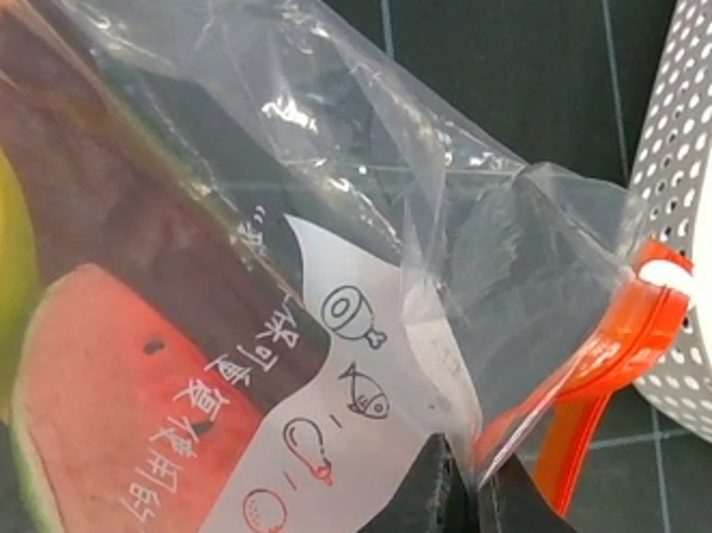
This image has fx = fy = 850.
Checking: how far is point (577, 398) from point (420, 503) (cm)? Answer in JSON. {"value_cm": 3.0}
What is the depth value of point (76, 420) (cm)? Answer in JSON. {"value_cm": 22.2}
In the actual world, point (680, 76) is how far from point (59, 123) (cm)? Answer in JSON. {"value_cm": 23.0}
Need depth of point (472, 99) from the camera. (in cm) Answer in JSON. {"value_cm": 34.3}
